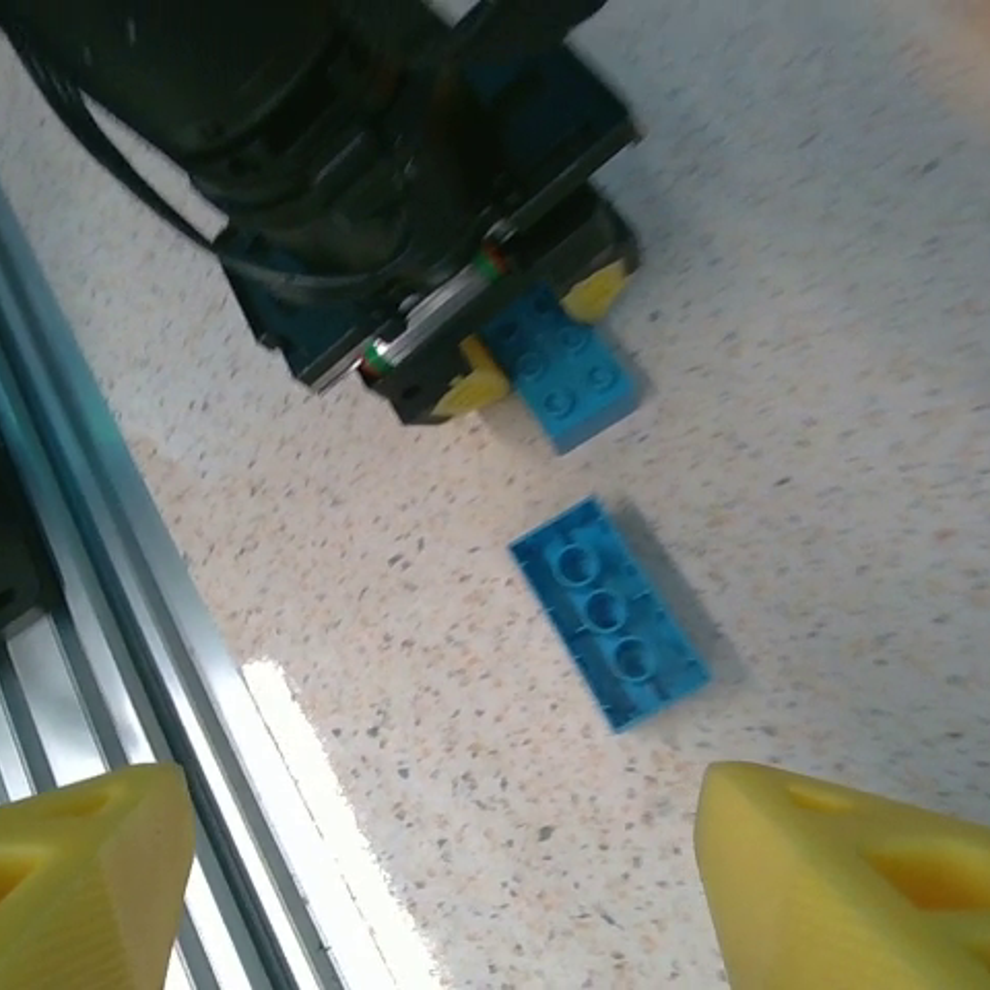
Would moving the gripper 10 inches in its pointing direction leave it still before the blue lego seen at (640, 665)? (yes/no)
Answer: no
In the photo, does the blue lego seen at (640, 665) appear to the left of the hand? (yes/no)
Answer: no
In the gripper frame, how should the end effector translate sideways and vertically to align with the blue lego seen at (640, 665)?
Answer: 2.3 inches to the right, 2.9 inches down
